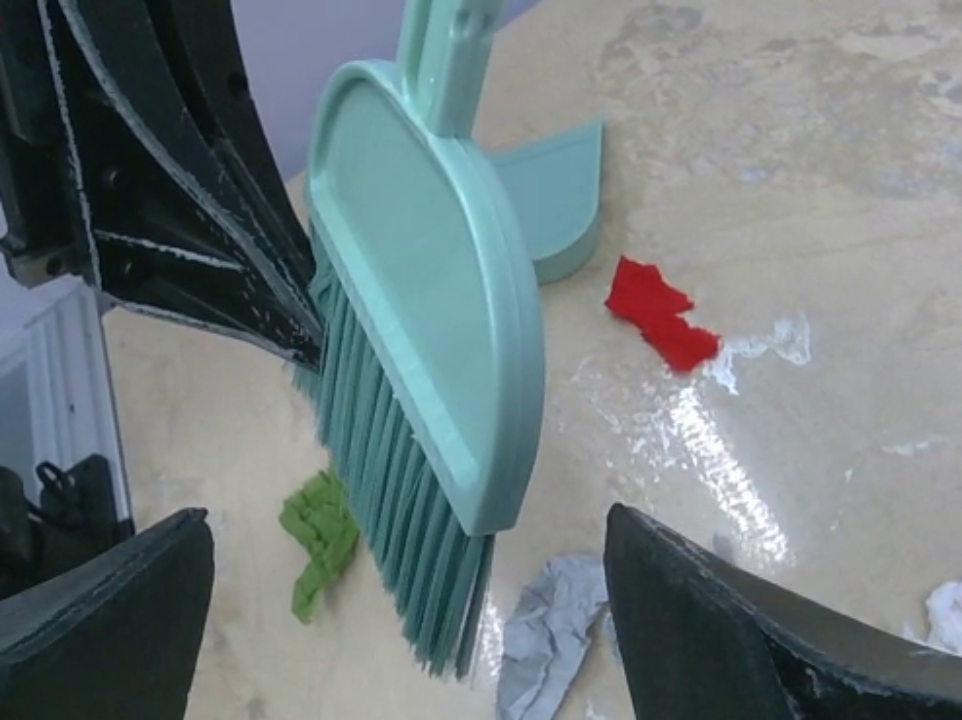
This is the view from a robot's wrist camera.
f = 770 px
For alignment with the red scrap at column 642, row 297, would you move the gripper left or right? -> right
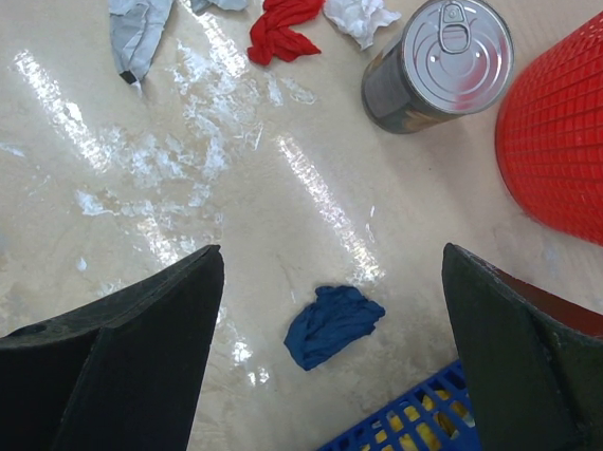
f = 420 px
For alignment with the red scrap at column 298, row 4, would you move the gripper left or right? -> left
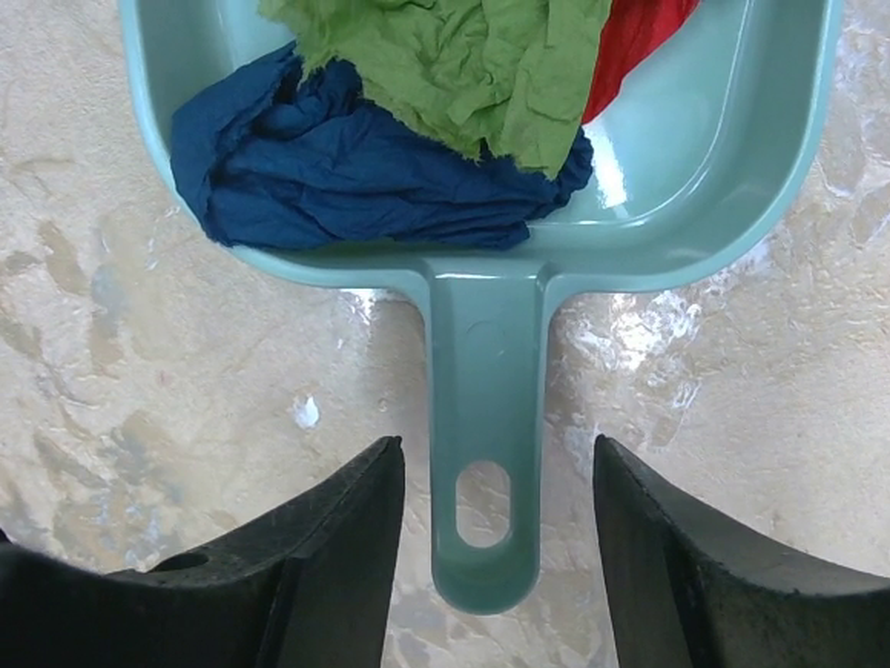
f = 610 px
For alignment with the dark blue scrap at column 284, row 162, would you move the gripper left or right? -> left
